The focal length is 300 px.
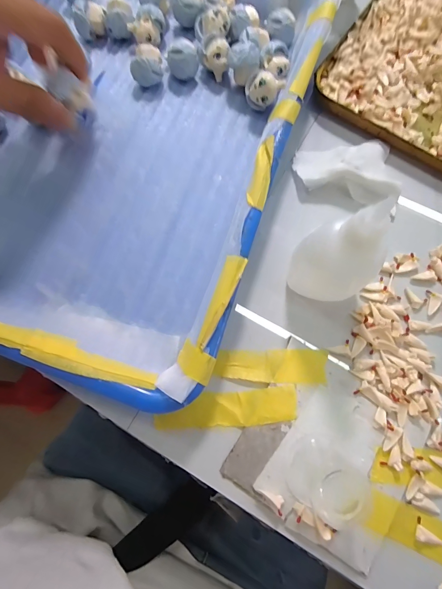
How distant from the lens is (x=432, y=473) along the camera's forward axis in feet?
0.571

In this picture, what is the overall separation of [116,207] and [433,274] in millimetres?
219

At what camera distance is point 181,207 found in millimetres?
212

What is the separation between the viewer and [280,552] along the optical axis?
0.983 feet

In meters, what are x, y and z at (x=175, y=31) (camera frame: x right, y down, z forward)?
(-0.039, -0.226, 0.260)

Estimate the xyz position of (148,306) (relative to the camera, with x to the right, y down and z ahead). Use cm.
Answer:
(-4.8, 0.8, 20.0)

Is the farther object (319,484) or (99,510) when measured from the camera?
(99,510)

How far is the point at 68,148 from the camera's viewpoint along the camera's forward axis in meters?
0.223

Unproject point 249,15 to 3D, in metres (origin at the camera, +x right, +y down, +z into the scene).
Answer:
(0.022, -0.215, 0.234)

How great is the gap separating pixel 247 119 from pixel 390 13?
144mm

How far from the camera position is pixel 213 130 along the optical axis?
23.0cm

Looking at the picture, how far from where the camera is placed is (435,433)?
0.578 feet

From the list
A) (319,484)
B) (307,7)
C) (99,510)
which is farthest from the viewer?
(99,510)

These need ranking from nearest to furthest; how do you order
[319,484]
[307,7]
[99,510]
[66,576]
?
[319,484], [66,576], [307,7], [99,510]

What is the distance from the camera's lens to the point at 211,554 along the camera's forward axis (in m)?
0.277

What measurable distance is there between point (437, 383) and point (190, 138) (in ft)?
0.764

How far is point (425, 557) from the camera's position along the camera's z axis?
16.3 cm

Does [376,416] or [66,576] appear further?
[66,576]

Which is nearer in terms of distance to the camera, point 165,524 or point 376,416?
point 376,416

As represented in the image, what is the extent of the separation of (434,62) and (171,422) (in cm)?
32.6

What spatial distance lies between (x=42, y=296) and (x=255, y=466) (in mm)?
171

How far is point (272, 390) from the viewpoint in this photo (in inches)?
7.18
